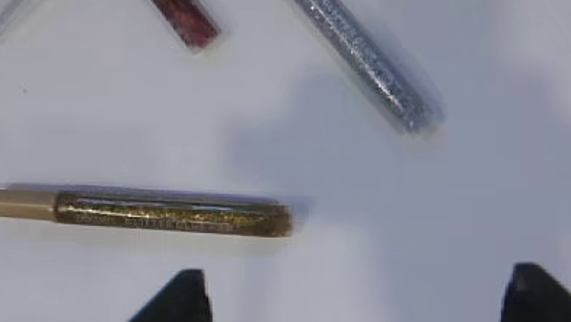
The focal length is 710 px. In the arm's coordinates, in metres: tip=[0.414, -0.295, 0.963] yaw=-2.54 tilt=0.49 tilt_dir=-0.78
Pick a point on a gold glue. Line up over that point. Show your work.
Gold glue: at (137, 210)
Spot straight below the gripper: (386, 221)
Gap right in the image: about -0.103 m
Gap up in the image: about 0.006 m
Image right, in the arm's axes = (cos(yaw), sin(yaw)) = (cos(-2.54), sin(-2.54)) = (-0.824, -0.566)
Image up, in the arm's axes = (-sin(yaw), cos(yaw)) = (0.566, -0.824)
Move = gap right * image right + gap up * image up = -0.103 * (-0.824, -0.566) + 0.006 * (0.566, -0.824) = (0.088, 0.053) m
New position = tip + move = (0.414, -0.295) + (0.088, 0.053) = (0.502, -0.242) m
Distance to move = sqrt(0.088^2 + 0.053^2) = 0.103 m
Lined up already (within 0.02 m)? 0.103 >= 0.02, so no
